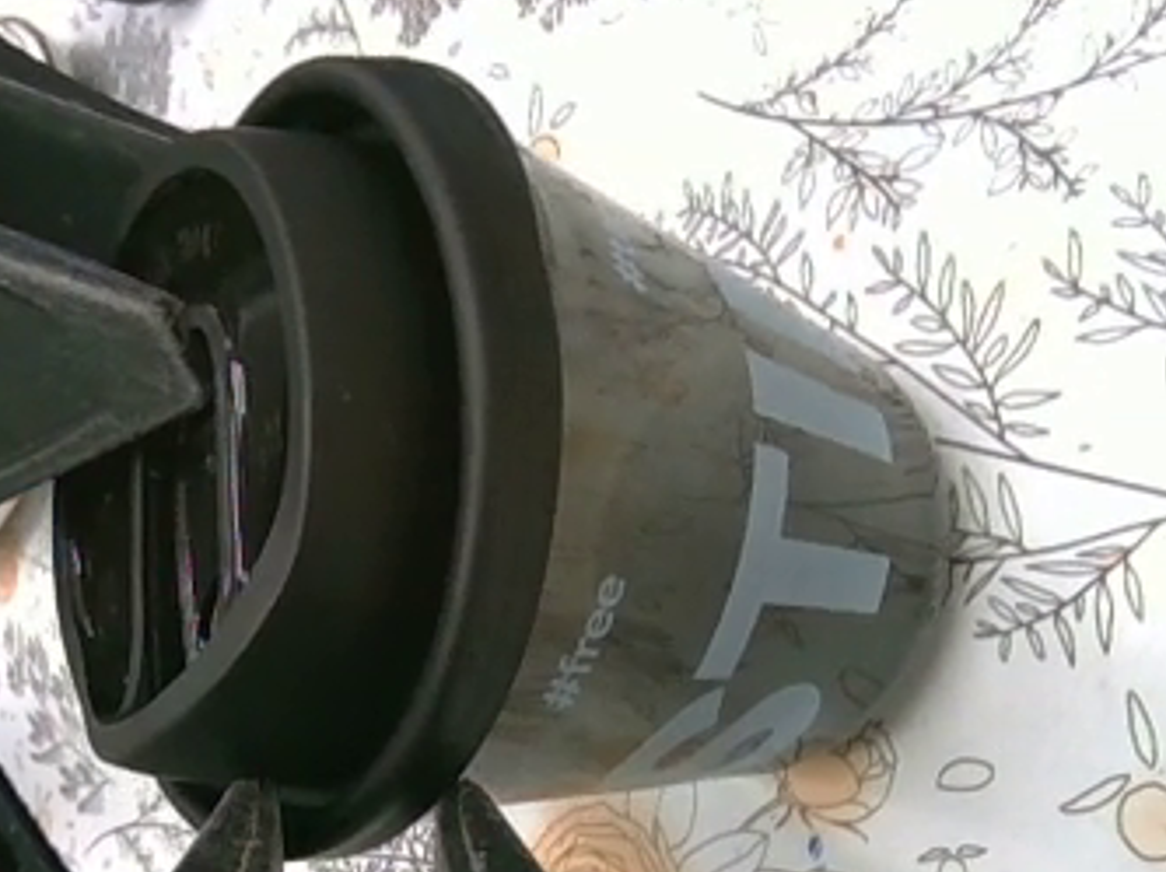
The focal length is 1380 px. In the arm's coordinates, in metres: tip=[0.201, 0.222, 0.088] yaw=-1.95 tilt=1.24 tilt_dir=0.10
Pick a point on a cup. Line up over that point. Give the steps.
Cup: pixel (695, 481)
Where the gripper would land: (863, 815)
Gap right in the image ≈ 0.026 m, after correcting for the viewing angle (in raw pixels, the point is left of the landing spot)
Gap up in the image ≈ 0.035 m
Image right, in the arm's axes = (cos(yaw), sin(yaw)) = (cos(-1.95), sin(-1.95)) = (-0.370, -0.929)
Image up, in the arm's axes = (-sin(yaw), cos(yaw)) = (0.929, -0.370)
Move = gap right × image right + gap up × image up = 0.026 × (-0.370, -0.929) + 0.035 × (0.929, -0.370) = (0.023, -0.037) m
Goal = tip + move = (0.201, 0.222) + (0.023, -0.037) = (0.224, 0.185) m
Length of the move = √(0.023² + (-0.037)²) = 0.044 m
Lined up to begin with (within 0.02 m)? 0.044 ≥ 0.02, so no
